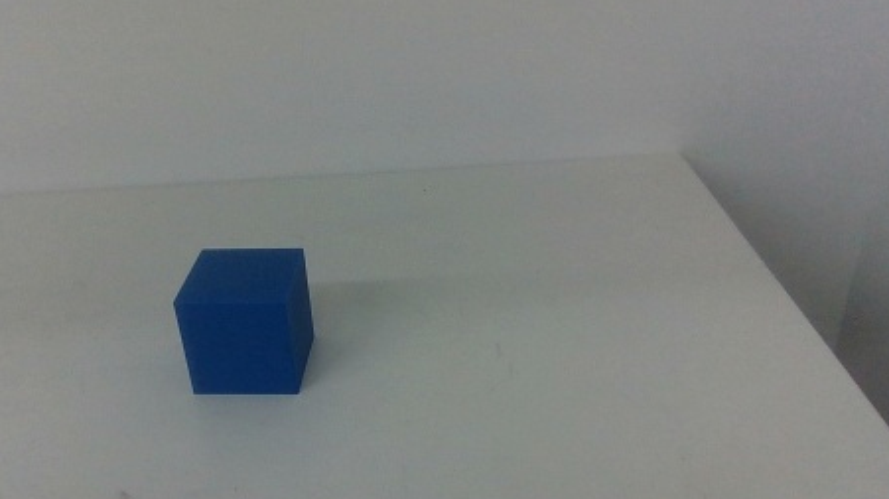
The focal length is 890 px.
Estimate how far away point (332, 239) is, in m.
0.543
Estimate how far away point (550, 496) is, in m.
0.346
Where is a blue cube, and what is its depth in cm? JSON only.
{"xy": [241, 304], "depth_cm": 38.3}
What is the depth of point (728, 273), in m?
0.480
